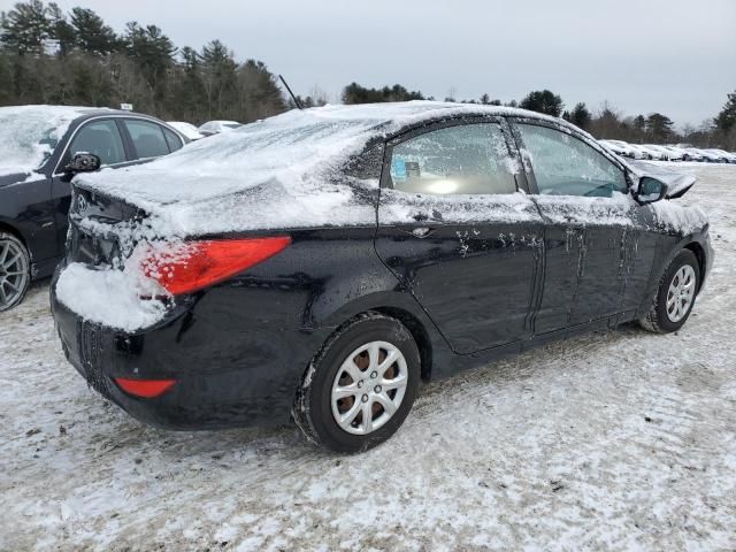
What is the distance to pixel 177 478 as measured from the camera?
2586 millimetres

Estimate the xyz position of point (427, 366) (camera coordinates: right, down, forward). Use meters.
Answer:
(0.30, 0.46, 2.96)

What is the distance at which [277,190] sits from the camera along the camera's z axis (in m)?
2.45

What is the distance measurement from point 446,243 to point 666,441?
1501 millimetres

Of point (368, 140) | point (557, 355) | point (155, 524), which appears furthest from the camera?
point (557, 355)

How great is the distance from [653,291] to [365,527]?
2891 millimetres

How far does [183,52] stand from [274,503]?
70.6m

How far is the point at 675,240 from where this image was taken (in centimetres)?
416

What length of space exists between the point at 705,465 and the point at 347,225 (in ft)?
6.59

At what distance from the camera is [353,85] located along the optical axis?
6194 cm

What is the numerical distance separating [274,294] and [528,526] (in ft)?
4.46

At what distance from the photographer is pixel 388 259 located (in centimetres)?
262

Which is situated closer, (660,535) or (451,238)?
(660,535)

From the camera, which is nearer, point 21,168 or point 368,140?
point 368,140

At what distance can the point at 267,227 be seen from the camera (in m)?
2.33

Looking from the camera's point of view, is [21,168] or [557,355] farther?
[21,168]

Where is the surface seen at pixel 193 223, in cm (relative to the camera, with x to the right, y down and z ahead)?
(-66, -20, 221)

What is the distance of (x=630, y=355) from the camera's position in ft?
13.2

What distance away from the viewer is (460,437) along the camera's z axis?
295 cm

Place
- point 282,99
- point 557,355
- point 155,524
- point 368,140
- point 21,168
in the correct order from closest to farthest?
1. point 155,524
2. point 368,140
3. point 557,355
4. point 21,168
5. point 282,99

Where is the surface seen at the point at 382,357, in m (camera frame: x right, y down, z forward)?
(0.07, 0.38, 2.73)

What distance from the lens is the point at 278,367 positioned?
2.41 metres

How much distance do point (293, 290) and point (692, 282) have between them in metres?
3.54
